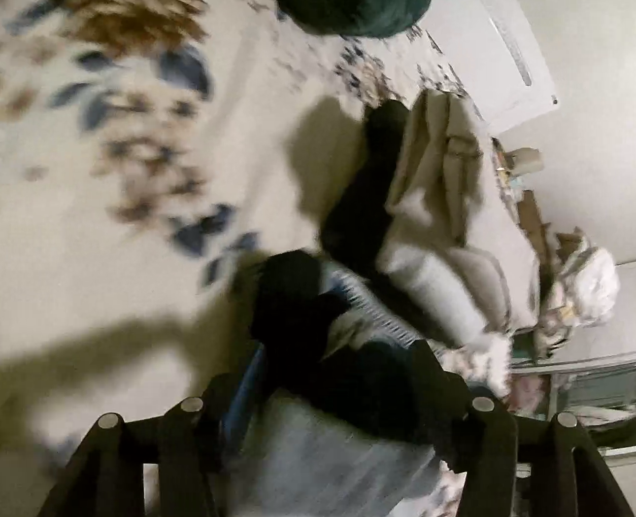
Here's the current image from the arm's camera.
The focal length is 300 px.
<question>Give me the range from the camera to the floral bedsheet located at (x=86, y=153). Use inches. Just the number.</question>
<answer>5.3</answer>
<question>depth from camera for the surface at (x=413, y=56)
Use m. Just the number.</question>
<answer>0.617</answer>
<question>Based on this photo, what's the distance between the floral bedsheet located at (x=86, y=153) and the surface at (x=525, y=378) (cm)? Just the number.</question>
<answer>297.3</answer>
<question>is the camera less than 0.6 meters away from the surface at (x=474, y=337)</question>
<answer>Yes</answer>
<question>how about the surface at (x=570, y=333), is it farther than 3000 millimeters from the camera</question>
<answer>No</answer>
